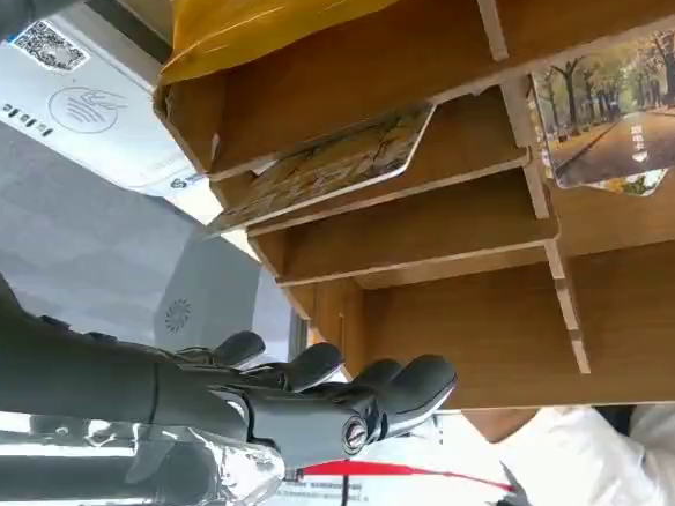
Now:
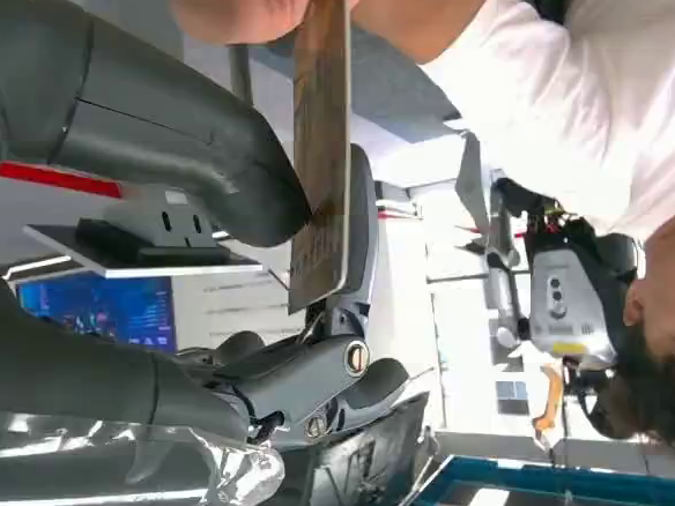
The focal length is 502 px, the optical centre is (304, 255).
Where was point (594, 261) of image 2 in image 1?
out of view
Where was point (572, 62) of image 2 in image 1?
[644, 482]
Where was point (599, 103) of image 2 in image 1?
out of view
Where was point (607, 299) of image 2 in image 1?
out of view
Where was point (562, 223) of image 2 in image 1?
out of view
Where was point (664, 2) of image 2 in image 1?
out of view
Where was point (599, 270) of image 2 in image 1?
out of view
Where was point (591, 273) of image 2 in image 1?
out of view
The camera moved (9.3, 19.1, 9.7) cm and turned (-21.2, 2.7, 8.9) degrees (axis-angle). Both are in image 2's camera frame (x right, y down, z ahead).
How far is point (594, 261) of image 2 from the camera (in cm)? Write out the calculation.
In image 1: out of view, so can't triangulate
Estimated depth ≈ 152.0 cm
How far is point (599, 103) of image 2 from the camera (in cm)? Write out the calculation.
In image 1: out of view, so can't triangulate
Estimated depth ≈ 56.3 cm
